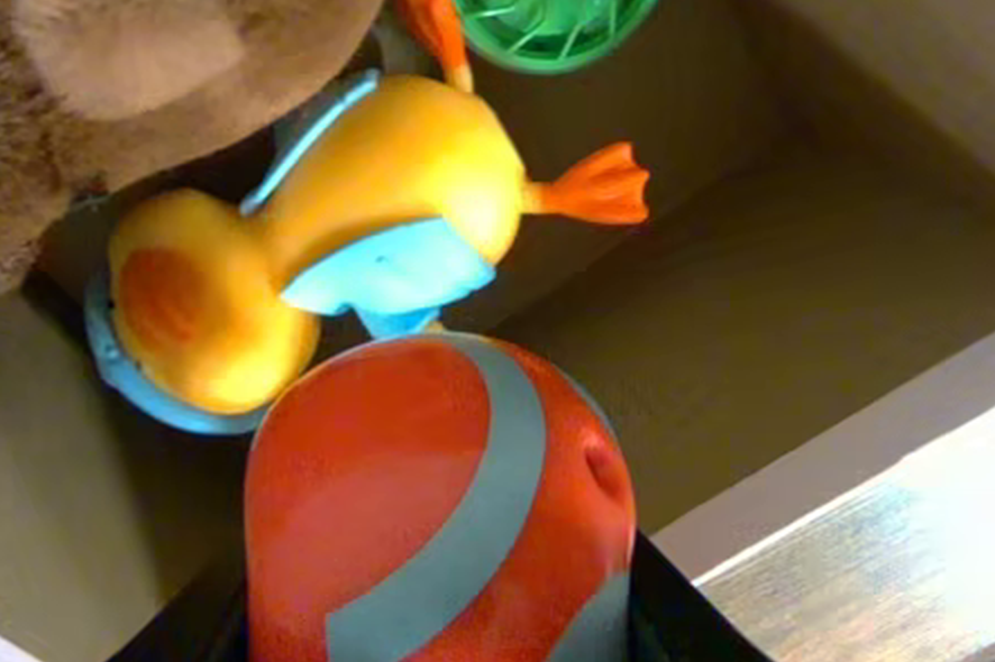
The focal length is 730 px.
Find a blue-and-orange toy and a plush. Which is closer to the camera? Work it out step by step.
Blue-and-orange toy: at (369, 232), depth ≈ 14.5 cm
Plush: at (10, 37), depth ≈ 8.3 cm
Depths: 8.3 < 14.5
Answer: plush
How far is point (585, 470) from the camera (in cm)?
7.1
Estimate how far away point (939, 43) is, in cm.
11.4
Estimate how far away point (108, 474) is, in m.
0.17
